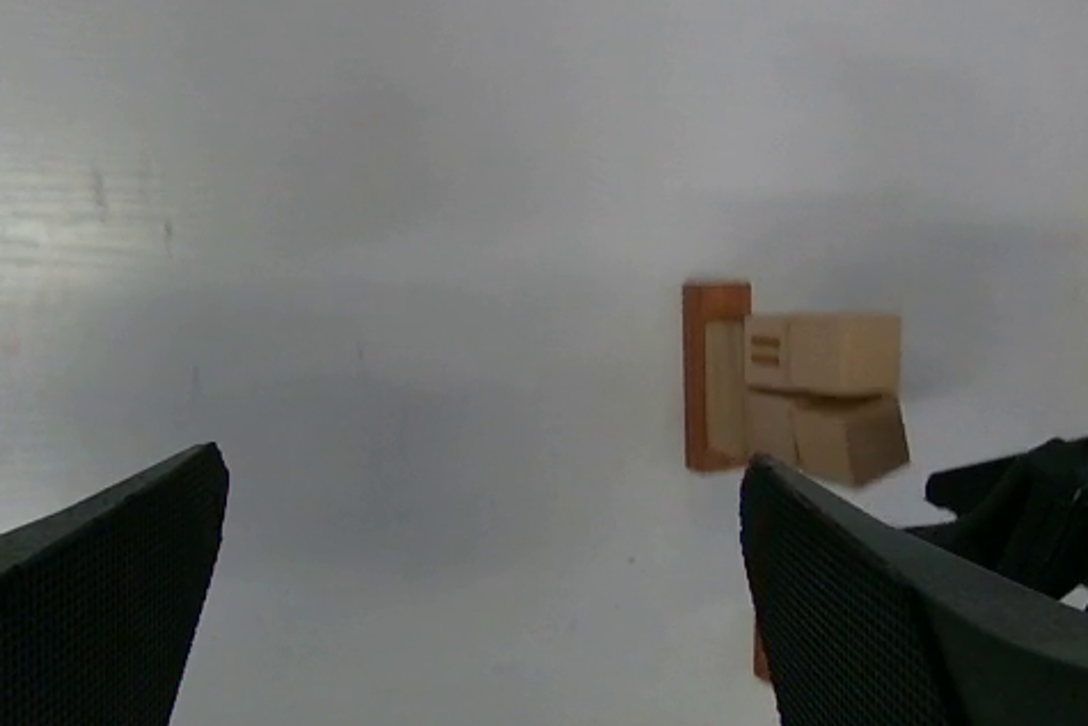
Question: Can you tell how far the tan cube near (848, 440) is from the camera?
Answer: about 33.3cm

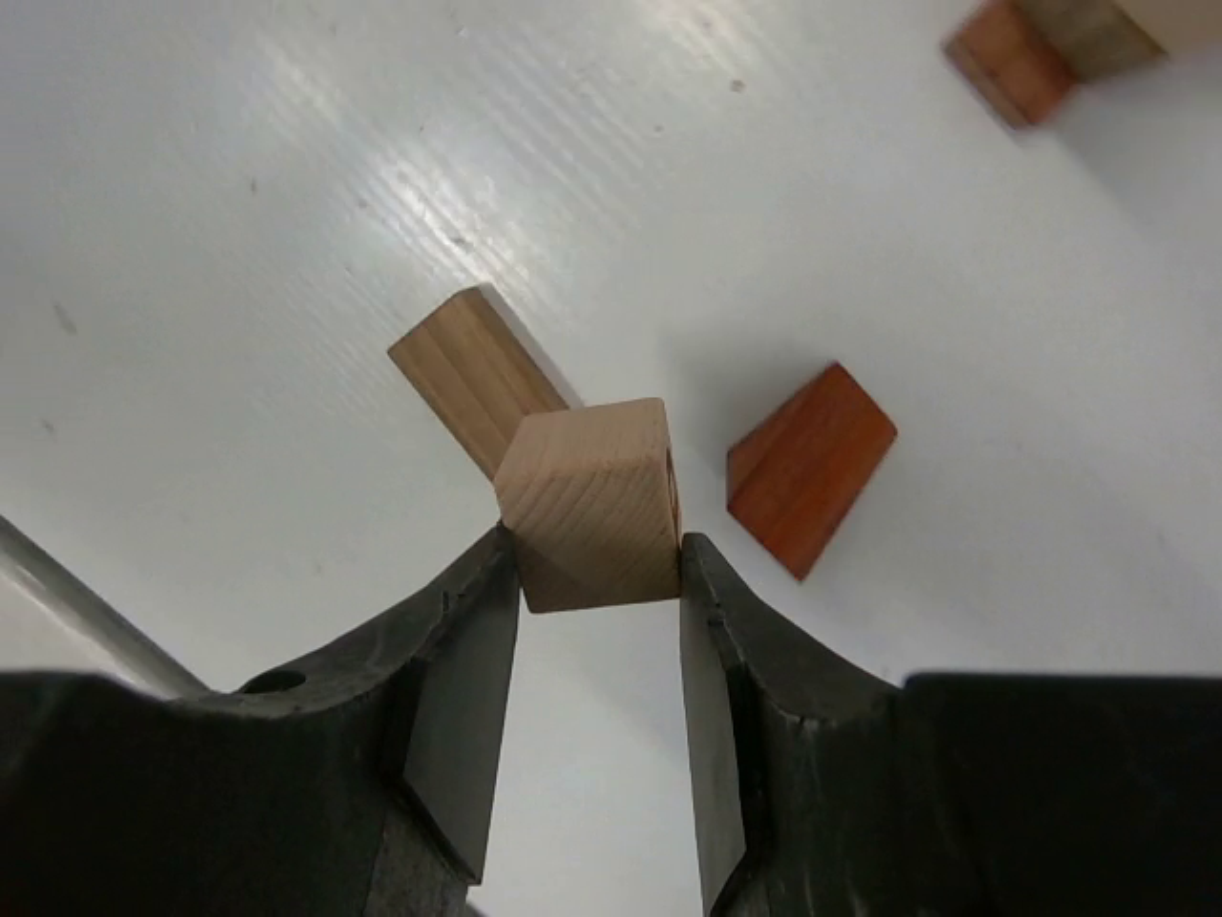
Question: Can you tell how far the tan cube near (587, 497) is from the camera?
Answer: about 13.3cm

